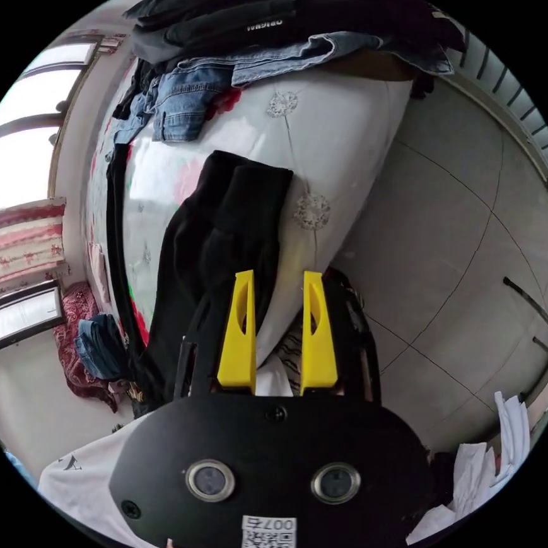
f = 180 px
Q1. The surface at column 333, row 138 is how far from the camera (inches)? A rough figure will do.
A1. Roughly 5 inches from the viewpoint.

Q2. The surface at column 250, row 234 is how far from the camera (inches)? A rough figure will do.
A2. Roughly 7 inches from the viewpoint.

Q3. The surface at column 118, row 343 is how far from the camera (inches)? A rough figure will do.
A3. Roughly 30 inches from the viewpoint.

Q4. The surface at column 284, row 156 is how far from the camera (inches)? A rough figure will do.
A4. Roughly 6 inches from the viewpoint.

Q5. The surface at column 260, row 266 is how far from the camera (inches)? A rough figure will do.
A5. Roughly 7 inches from the viewpoint.

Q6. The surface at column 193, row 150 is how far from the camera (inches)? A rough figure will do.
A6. Roughly 8 inches from the viewpoint.

